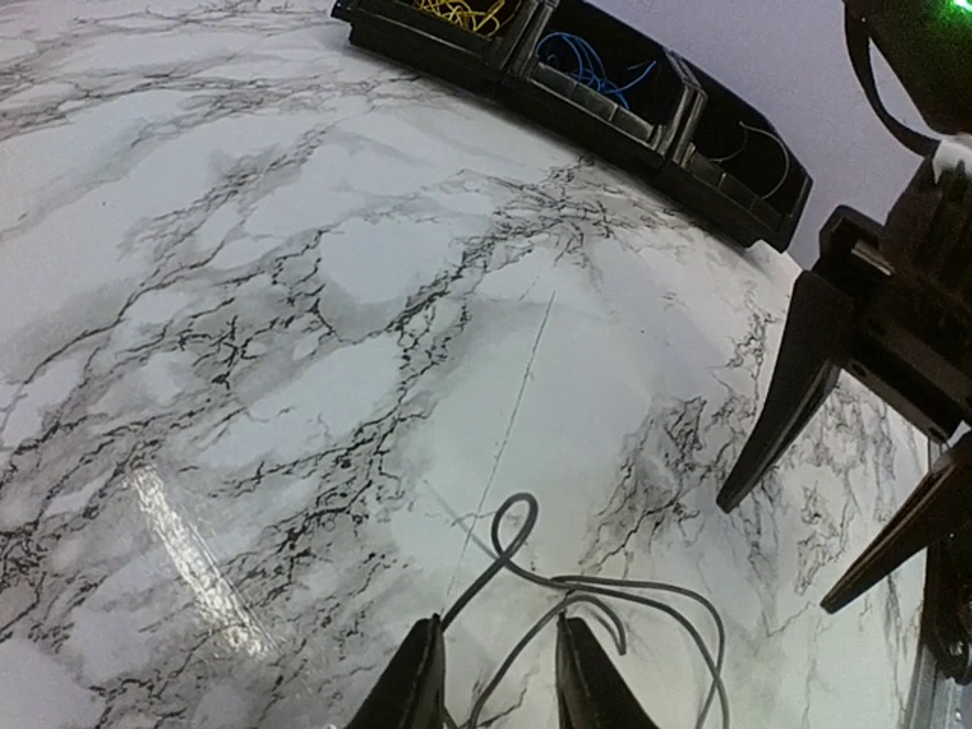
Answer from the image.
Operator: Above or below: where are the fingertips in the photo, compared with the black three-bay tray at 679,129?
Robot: Below
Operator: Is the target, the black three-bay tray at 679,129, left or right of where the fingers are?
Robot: Right
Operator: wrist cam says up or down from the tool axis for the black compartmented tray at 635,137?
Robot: Up
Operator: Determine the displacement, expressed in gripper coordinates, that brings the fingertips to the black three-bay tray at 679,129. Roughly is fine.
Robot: 12 cm right, 11 cm up and 28 cm forward
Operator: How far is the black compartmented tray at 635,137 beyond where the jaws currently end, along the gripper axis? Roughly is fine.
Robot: 28 cm
